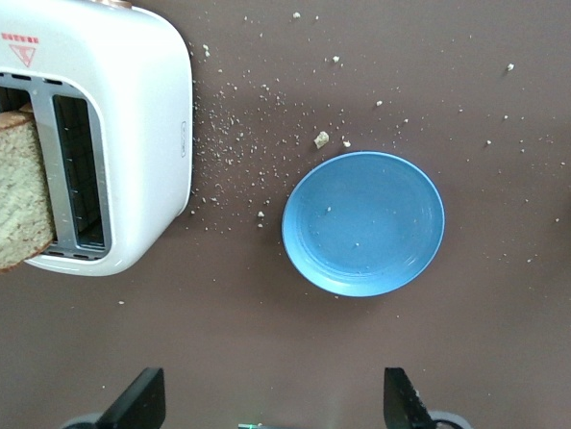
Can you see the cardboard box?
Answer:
No
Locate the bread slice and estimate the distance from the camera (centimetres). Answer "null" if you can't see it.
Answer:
15,197, 28.0cm
